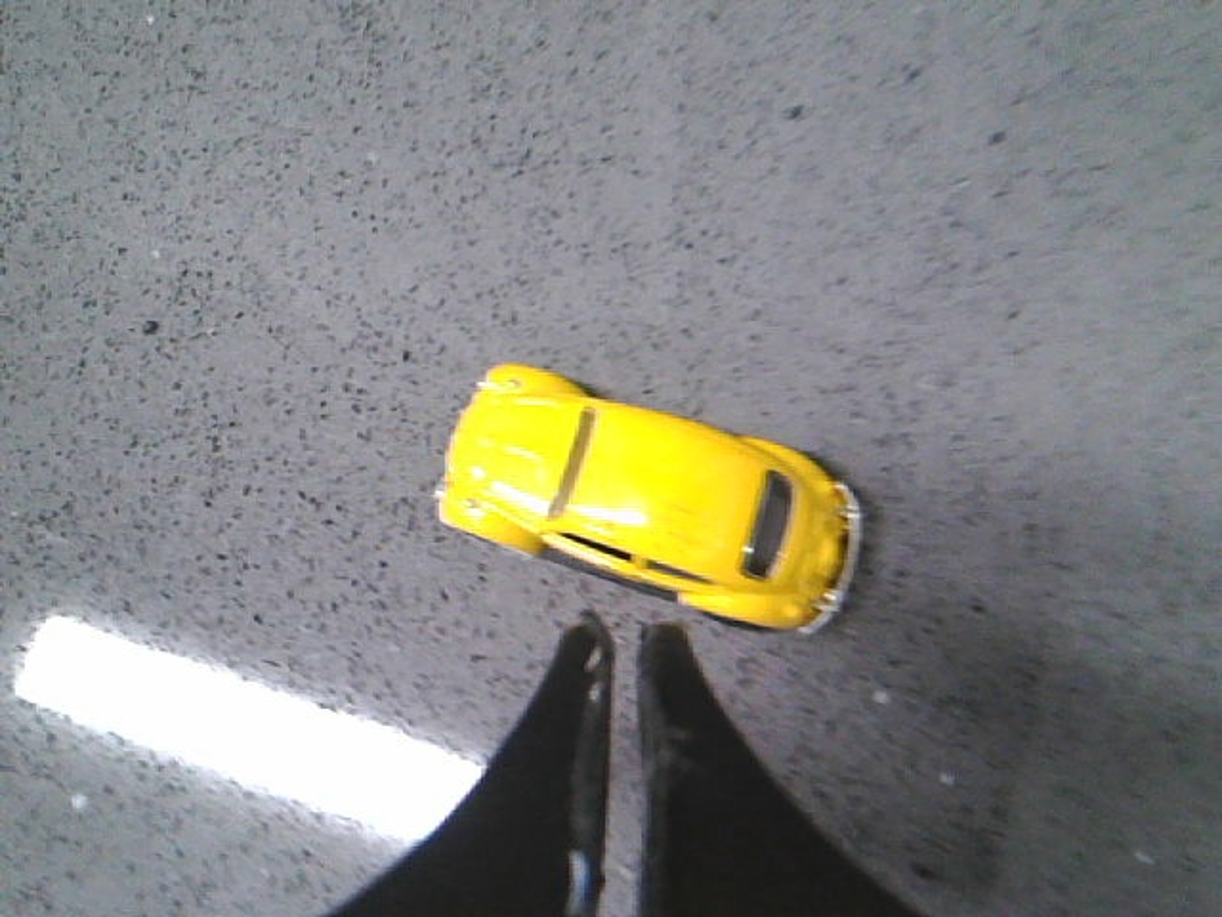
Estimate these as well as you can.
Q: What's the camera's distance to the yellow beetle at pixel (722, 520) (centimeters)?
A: ~22.3 centimeters
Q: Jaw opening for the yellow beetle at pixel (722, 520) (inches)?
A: ~1.7 inches
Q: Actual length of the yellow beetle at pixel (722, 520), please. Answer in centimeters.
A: ~10.9 centimeters
